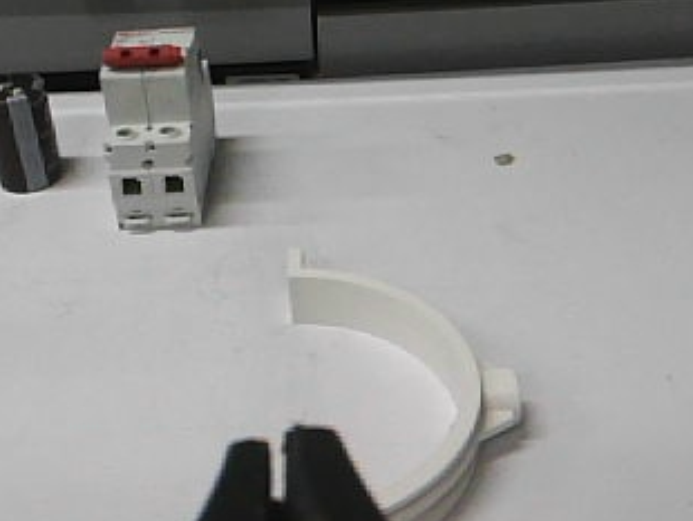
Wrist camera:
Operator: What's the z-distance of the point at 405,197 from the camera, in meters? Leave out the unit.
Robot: 0.469
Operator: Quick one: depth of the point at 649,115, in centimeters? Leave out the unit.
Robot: 51.7
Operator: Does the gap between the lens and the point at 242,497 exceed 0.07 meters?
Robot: Yes
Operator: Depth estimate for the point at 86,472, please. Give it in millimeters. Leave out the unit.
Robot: 345
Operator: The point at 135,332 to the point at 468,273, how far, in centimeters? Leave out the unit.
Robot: 12.7
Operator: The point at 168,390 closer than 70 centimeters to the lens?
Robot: Yes
